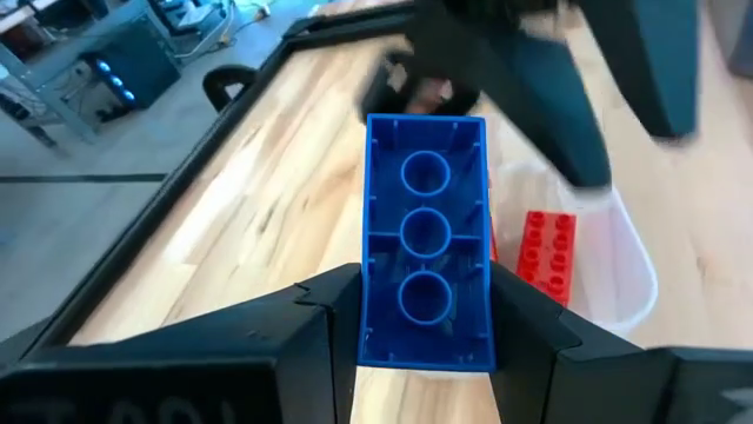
Q: width check, the blue block vs 4.7 cm: is it wider
A. Yes
B. No
A: B
Q: What does the blue block measure lengthwise?
A. 6.5 cm
B. 14.0 cm
A: A
Q: What depth would a depth sensor at the camera report for the blue block?
A. 14.4 cm
B. 32.9 cm
C. 21.8 cm
D. 9.5 cm
A: D
